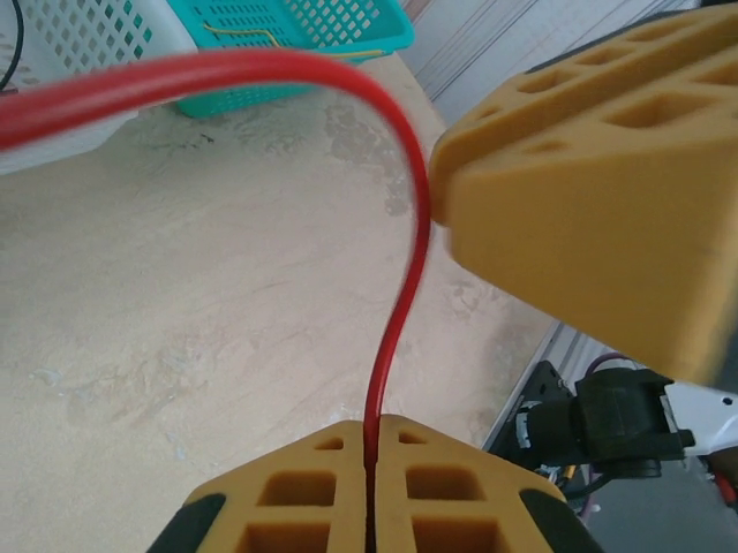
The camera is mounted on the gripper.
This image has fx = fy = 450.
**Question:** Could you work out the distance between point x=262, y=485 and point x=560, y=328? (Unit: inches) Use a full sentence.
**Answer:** The direct distance between point x=262, y=485 and point x=560, y=328 works out to 23.9 inches.

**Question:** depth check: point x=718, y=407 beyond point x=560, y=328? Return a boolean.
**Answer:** false

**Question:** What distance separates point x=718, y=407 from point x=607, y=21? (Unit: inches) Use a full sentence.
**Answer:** The distance from point x=718, y=407 to point x=607, y=21 is 18.0 inches.

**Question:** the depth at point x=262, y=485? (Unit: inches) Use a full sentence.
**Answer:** Measured from the camera, point x=262, y=485 is 2.6 inches away.

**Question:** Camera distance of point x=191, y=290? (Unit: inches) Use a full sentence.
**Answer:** From the viewpoint of this photo, point x=191, y=290 is 12.7 inches away.

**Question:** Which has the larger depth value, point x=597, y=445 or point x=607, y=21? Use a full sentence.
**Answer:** When point x=597, y=445 and point x=607, y=21 are compared by camera distance, the farther is point x=607, y=21.

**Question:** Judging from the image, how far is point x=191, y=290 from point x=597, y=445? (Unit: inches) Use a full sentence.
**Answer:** In the real scene, point x=191, y=290 and point x=597, y=445 are separated by 13.7 inches, point to point.

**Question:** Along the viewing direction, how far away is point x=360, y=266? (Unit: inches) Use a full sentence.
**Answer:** The image puts point x=360, y=266 at a depth of 17.0 inches.

